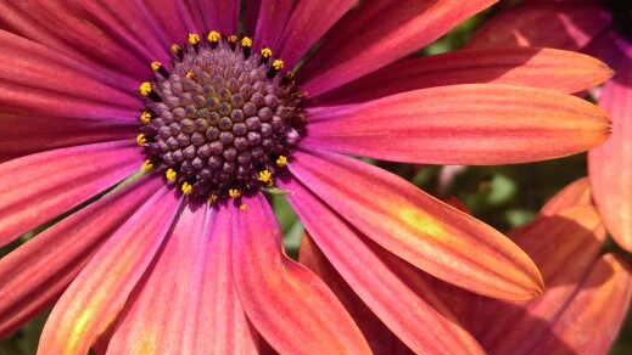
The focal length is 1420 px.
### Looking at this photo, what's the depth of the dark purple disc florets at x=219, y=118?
13.1 centimetres.

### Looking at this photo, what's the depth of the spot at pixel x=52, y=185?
12.1 centimetres.

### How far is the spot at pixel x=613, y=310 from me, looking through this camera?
12.4 centimetres.

